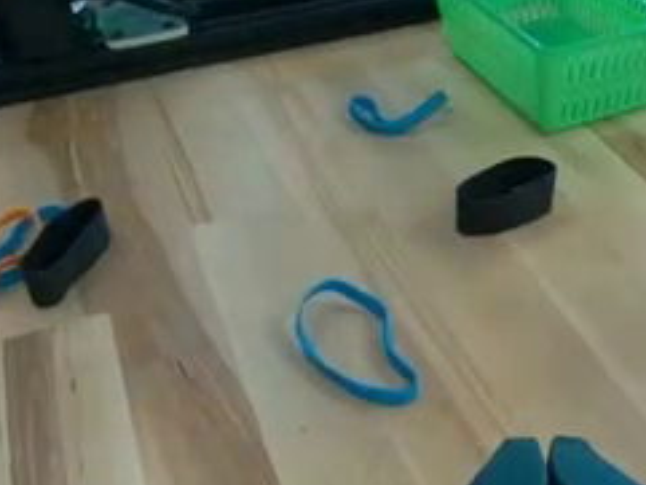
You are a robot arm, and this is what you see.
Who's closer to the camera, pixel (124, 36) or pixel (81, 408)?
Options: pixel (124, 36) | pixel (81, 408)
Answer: pixel (81, 408)
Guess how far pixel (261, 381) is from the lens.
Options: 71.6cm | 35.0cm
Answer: 35.0cm
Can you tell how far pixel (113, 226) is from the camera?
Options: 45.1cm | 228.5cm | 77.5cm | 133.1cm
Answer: 45.1cm
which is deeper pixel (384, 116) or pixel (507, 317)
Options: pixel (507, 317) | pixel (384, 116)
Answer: pixel (384, 116)
